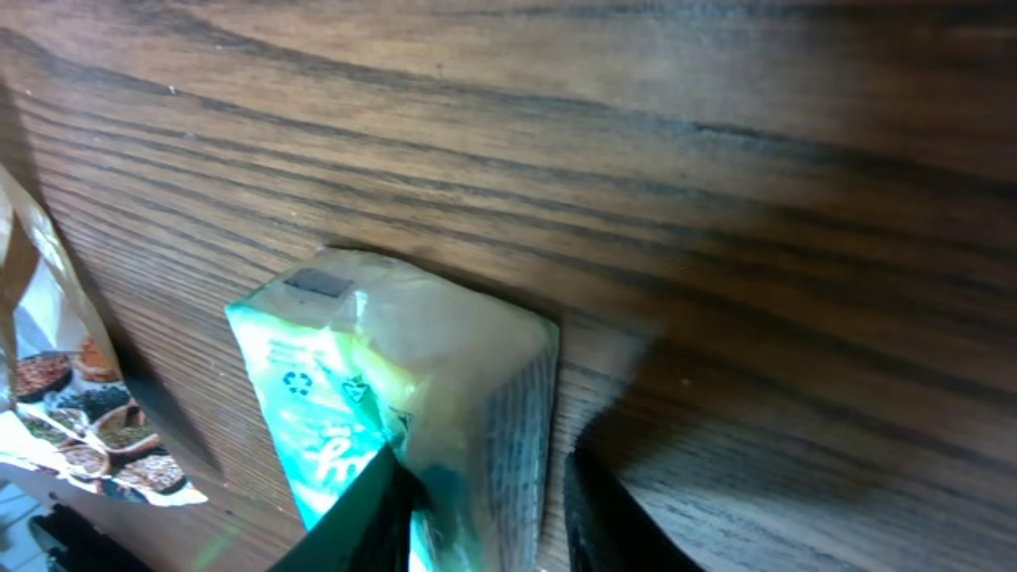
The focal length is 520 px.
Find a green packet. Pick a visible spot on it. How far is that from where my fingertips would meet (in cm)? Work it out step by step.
Where the fingertips would meet: pixel (502, 473), depth: about 9.5 cm
Green packet: pixel (398, 359), depth: about 7.4 cm
Forward = object depth - fingertip depth = 7.4 - 9.5 = -2.1 cm
Right of the fingertips: about -1.5 cm
Down from the fingertips: about -2.4 cm
Distance = sqrt(forward^2 + right^2 + down^2) = sqrt((-2.1)^2 + (-1.5)^2 + (-2.4)^2) = 3.5 cm
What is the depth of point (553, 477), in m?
0.102
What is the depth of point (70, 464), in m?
0.167
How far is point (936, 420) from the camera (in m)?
0.063
